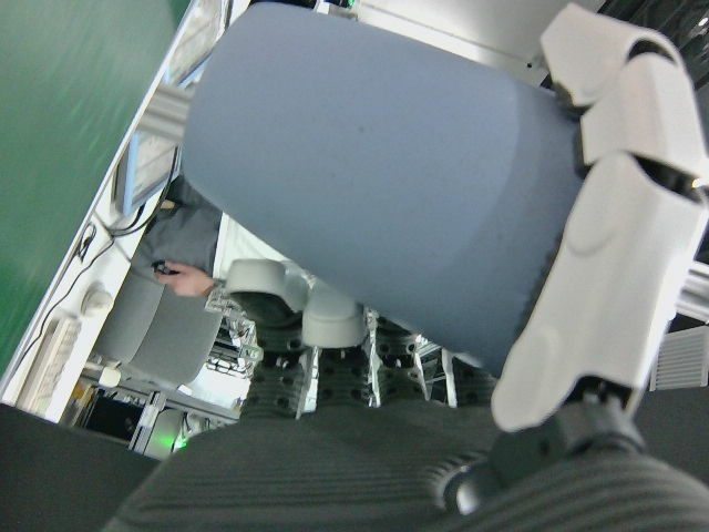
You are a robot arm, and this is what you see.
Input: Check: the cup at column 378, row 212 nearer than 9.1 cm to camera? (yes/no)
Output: no
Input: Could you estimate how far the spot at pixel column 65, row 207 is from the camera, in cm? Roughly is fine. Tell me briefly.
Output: 33 cm or so.
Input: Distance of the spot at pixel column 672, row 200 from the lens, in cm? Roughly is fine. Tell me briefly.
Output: Looks like 8 cm.
